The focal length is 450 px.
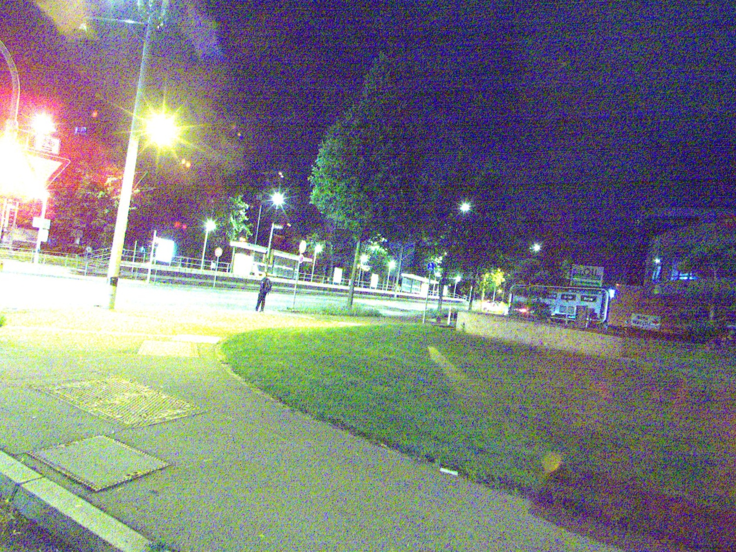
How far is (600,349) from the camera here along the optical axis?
7832 mm

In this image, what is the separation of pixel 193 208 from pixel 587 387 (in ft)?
176

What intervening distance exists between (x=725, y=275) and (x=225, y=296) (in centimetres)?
2337

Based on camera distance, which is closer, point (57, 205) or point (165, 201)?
point (57, 205)

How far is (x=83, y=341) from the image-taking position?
24.5ft

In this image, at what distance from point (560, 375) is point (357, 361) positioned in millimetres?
2746

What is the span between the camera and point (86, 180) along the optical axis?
42569mm

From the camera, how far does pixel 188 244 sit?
55131mm

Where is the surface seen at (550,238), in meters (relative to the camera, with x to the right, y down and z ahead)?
(28.22, -5.60, 72.29)

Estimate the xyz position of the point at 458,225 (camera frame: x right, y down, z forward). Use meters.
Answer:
(6.76, -3.66, 34.79)

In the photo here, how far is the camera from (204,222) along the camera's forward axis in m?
53.4

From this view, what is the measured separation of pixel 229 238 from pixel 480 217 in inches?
1261

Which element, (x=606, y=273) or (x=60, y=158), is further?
(x=606, y=273)

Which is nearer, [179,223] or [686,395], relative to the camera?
[686,395]

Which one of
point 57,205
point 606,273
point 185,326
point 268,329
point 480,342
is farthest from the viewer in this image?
point 606,273

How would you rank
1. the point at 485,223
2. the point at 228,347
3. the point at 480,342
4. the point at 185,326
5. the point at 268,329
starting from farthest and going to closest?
the point at 485,223
the point at 268,329
the point at 185,326
the point at 228,347
the point at 480,342

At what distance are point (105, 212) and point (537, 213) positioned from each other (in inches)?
2061

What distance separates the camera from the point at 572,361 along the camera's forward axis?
669 cm

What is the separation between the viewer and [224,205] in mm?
58592

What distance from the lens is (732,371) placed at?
26.5 ft

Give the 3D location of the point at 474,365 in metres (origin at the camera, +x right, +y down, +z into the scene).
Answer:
(1.47, 1.20, 6.38)

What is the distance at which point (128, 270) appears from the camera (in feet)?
114

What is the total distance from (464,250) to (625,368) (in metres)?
30.4
